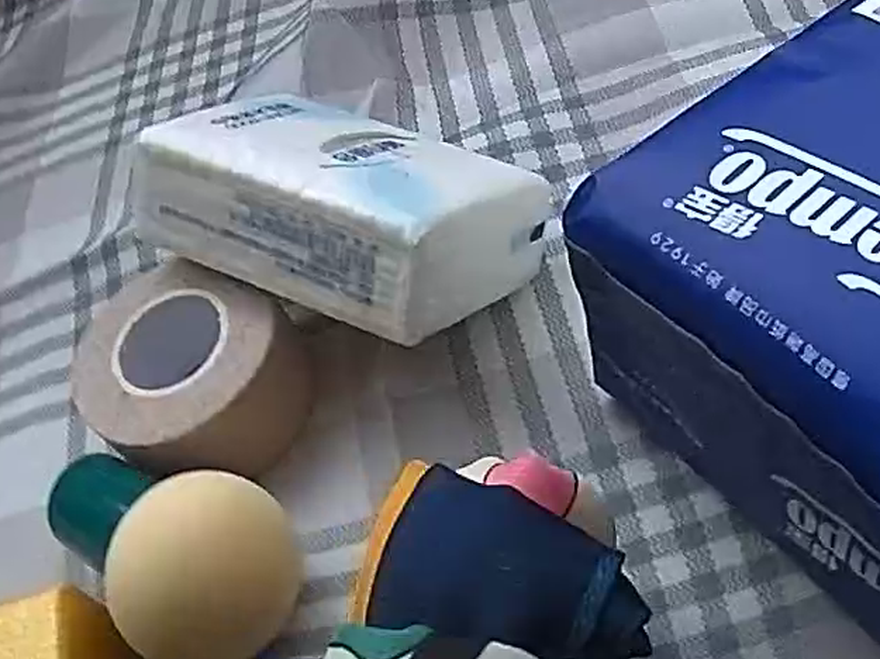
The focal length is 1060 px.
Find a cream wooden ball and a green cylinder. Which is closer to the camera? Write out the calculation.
Cream wooden ball: pixel (204, 572), depth ≈ 18.0 cm
Green cylinder: pixel (89, 507), depth ≈ 20.8 cm
Compare the depths: 18.0 < 20.8
Closer: cream wooden ball
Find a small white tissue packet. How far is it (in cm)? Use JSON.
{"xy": [337, 210], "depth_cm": 18.9}
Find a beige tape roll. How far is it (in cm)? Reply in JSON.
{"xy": [189, 366], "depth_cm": 21.4}
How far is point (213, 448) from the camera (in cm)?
21.1
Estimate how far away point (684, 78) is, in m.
0.243
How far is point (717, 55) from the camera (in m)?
0.243
